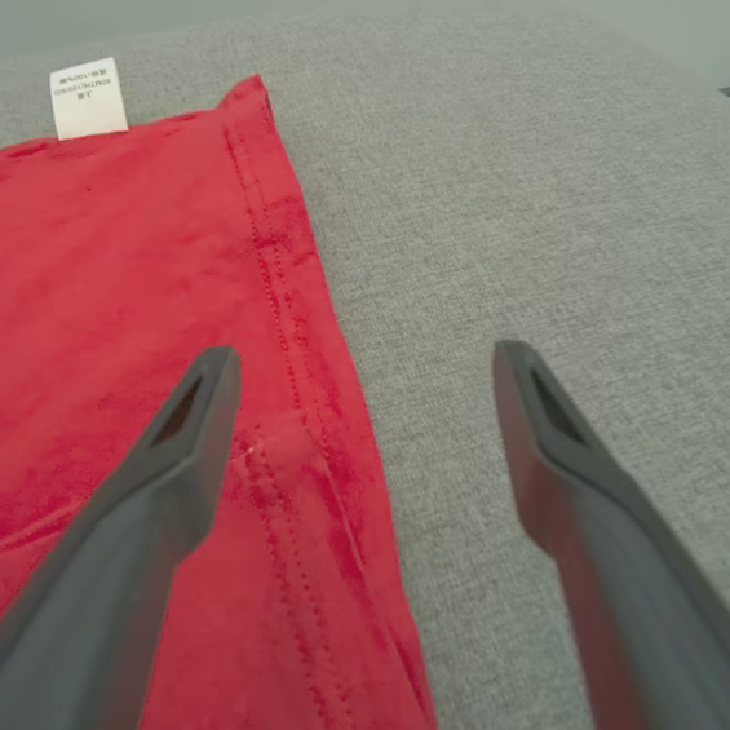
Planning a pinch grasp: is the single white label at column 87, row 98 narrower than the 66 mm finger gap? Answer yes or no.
Yes

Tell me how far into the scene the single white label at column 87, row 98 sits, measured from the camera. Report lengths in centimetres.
24.6

